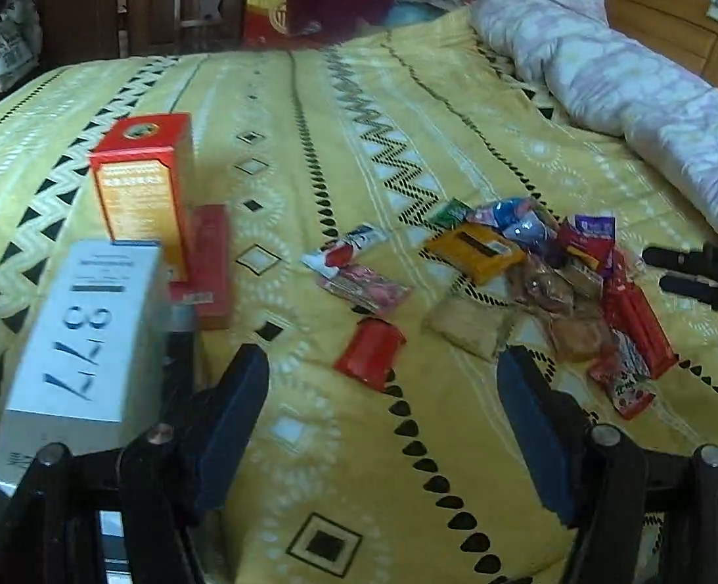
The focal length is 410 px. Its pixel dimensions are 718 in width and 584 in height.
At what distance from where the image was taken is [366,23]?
4.449ft

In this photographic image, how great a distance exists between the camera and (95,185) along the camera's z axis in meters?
0.260

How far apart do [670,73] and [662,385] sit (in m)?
0.711

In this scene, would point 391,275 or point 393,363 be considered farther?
point 391,275

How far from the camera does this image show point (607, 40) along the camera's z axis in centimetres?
67.6

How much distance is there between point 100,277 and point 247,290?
0.193m

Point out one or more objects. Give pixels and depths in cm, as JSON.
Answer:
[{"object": "bed", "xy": [316, 152], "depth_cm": 59.1}]

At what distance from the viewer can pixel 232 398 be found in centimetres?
8.9

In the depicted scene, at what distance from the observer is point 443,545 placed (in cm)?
21.9

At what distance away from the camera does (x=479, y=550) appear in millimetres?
215

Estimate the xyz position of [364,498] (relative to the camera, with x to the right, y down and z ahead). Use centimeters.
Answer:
(0.3, 14.0, 24.8)

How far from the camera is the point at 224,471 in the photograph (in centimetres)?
7.7

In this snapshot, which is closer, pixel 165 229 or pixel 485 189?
pixel 165 229

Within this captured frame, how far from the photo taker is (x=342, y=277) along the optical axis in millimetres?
401

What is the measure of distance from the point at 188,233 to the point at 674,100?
35.17 inches

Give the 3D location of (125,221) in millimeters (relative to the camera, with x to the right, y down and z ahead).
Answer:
(-195, -54, 292)

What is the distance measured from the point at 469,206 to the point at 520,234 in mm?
104
